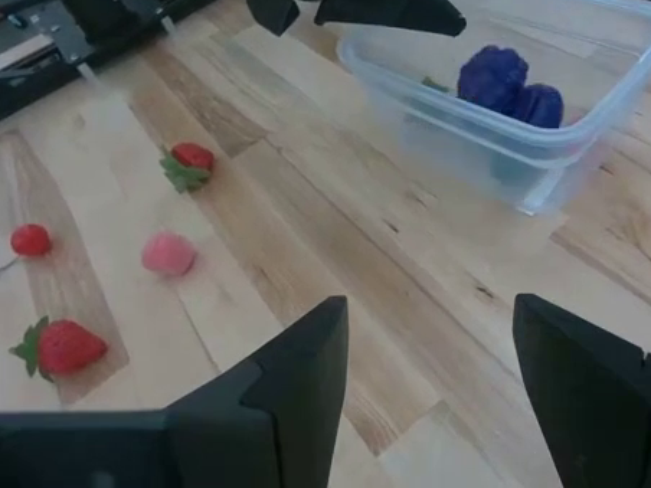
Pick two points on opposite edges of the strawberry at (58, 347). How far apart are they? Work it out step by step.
True size ≈ 3.8 cm
Opposite edges: (39, 323), (77, 371)
Size in the image = √((77 - 39)² + (371 - 323)²) = 61 px
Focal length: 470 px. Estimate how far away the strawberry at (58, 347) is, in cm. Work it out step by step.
Depth = focal length · true size / size in the image = 470 · 3.8 / 61 = 29.3 cm
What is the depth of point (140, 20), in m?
0.541
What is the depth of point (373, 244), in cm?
30.7
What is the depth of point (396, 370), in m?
0.253
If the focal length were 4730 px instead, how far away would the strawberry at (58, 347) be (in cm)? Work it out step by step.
Depth = focal length · true size / size in the image = 4730 · 3.8 / 61 = 294.7 cm
